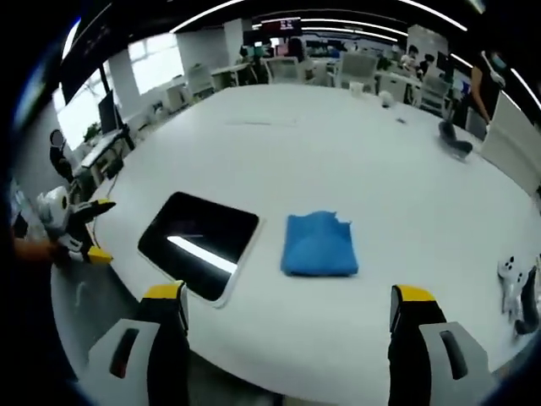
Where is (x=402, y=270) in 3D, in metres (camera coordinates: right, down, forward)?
(0.187, 0.098, 0.214)

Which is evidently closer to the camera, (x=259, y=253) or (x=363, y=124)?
(x=259, y=253)

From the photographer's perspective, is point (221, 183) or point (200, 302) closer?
point (200, 302)

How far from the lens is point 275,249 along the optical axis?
261 mm

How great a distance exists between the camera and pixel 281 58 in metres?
1.606

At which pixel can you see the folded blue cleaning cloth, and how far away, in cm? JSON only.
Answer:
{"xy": [319, 244], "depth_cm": 23.9}

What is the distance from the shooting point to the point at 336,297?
20.7cm

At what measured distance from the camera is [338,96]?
2.369 feet

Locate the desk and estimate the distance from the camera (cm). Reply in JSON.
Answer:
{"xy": [355, 152], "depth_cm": 40.2}

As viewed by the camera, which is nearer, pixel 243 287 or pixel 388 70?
pixel 243 287

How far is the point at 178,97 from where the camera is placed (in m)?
3.673

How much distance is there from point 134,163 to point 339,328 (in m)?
0.788

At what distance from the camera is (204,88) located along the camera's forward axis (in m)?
2.912

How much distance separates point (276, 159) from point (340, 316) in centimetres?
33.9

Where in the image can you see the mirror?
[199,243]

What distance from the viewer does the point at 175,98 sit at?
141.37 inches

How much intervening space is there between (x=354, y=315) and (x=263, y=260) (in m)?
0.152

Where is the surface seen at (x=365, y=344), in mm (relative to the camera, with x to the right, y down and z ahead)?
(109, 178, 158)

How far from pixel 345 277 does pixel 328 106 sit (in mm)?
659

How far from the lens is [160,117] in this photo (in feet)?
11.392
